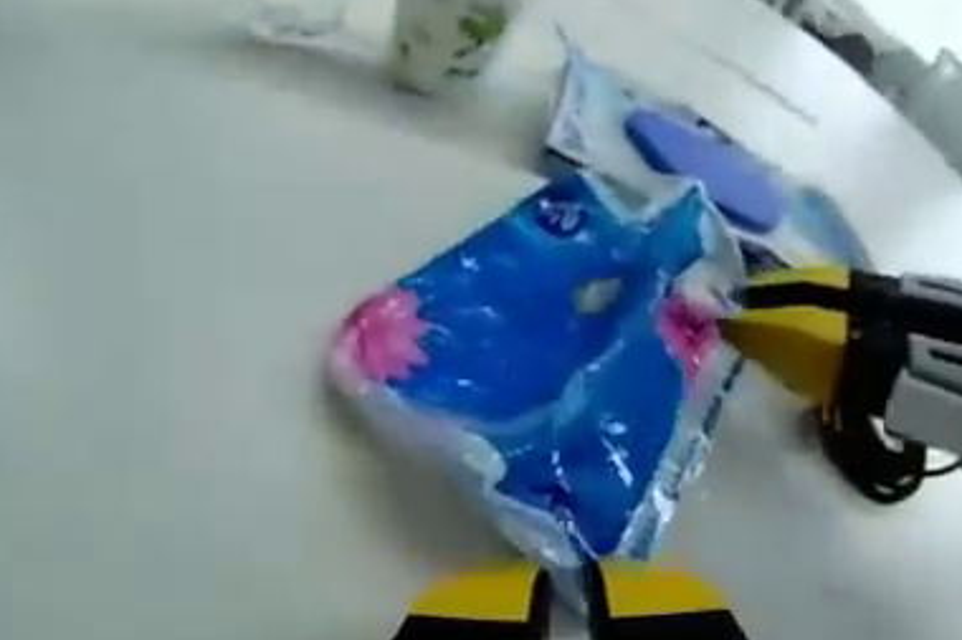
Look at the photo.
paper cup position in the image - (462, 3)
